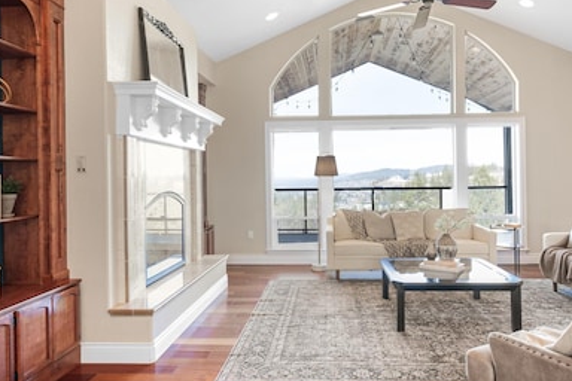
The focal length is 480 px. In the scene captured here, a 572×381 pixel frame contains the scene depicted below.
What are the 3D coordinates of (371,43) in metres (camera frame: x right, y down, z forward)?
(1.27, -2.16, 6.92)

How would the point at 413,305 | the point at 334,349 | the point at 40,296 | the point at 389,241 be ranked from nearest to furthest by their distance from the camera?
the point at 40,296
the point at 334,349
the point at 413,305
the point at 389,241

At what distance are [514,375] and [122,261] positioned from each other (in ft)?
8.42

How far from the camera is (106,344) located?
330 cm

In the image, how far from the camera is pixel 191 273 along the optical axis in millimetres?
4583

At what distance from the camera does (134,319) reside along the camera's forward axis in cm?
328

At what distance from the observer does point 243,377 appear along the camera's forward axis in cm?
299

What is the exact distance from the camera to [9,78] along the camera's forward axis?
3184mm

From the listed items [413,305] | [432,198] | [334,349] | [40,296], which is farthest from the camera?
[432,198]

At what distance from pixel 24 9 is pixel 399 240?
4.43m

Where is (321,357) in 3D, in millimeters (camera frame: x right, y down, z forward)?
(246, 1151, 3262)

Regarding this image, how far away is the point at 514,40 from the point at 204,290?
5569 millimetres

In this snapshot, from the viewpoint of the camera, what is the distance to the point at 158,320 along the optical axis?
3393 mm

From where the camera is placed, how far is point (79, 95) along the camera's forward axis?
3.28 meters

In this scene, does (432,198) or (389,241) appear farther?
(432,198)

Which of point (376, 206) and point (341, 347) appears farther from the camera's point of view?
point (376, 206)

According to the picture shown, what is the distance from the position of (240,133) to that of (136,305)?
159 inches

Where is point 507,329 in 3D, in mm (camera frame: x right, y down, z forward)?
(1779, 1118, 3722)

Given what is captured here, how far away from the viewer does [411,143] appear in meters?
6.97

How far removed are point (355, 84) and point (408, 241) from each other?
2.59 meters

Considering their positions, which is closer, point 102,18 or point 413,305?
point 102,18

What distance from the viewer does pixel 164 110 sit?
393cm

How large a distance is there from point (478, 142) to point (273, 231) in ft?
10.9
